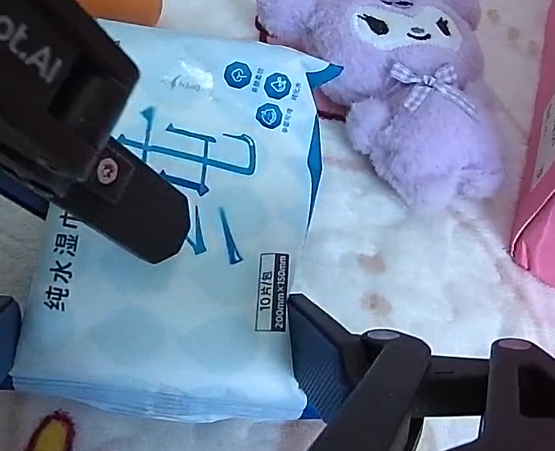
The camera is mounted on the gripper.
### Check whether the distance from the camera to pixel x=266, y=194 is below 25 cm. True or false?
True.

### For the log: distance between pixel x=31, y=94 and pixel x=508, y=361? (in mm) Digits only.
82

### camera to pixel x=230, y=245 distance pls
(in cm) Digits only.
14.3

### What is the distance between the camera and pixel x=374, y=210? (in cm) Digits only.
21.9

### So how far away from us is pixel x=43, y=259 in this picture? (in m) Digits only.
0.132

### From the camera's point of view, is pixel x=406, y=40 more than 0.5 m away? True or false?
False.

